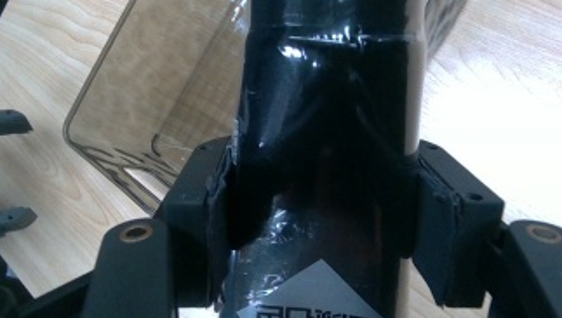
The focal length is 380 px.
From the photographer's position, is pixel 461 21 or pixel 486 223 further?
pixel 461 21

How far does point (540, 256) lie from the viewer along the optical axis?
60 mm

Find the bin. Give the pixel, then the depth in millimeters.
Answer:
(167,58), 262 millimeters

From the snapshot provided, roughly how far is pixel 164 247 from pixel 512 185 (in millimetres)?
197

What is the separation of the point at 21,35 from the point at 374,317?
43.7cm

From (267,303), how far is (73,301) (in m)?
0.035

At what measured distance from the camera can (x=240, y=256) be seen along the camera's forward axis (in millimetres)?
81

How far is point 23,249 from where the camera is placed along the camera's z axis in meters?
0.344

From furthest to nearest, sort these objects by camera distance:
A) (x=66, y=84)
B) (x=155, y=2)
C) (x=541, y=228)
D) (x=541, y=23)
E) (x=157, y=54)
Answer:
(x=66, y=84) > (x=157, y=54) > (x=155, y=2) > (x=541, y=23) > (x=541, y=228)

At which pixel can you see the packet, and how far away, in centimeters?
(324, 110), 7.4 centimeters

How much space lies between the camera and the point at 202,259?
0.237 feet

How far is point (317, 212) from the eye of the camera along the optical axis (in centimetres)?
7.6

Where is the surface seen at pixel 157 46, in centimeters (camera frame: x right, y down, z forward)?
(-8.2, -7.6, 25.0)

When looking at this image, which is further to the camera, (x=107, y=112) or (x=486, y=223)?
(x=107, y=112)

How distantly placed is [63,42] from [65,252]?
0.192m

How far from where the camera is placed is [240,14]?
0.277 metres

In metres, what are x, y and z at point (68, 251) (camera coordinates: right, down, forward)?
(-0.179, 0.078, 0.321)

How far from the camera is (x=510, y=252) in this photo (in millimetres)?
64

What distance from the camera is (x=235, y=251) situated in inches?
3.25
